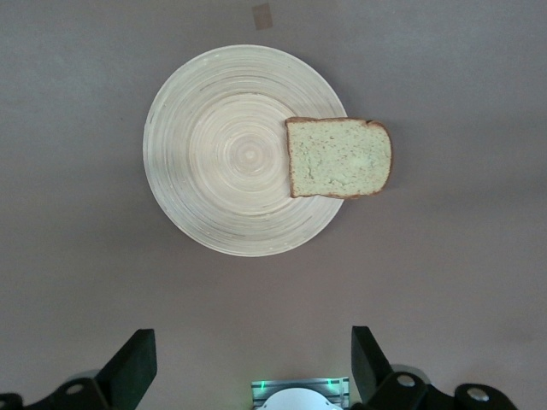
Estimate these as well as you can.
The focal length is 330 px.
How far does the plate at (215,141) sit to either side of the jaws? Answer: From here, 80 mm left.
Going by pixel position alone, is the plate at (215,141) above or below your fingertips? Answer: In the image, the plate at (215,141) is above the fingertips.
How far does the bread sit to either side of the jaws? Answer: From here, 97 mm right.
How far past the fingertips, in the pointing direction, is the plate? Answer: The plate is 343 mm ahead.
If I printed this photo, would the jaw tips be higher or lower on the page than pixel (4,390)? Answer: In the photo, the jaw tips appear higher than pixel (4,390).
